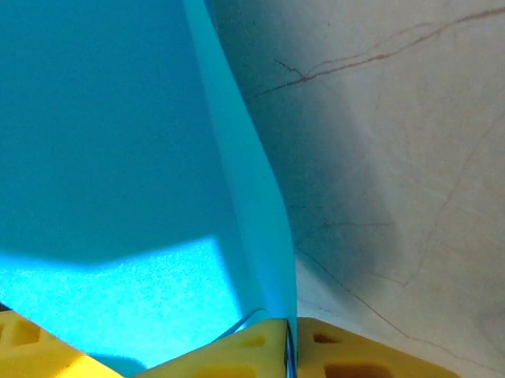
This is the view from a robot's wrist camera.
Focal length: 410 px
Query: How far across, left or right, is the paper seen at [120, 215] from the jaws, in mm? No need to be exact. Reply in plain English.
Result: 38 mm left, approximately.
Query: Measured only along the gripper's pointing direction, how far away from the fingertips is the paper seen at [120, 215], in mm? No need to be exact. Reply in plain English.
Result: Approximately 13 mm.
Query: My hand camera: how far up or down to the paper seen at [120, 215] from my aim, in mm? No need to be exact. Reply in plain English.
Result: Jog 25 mm up.
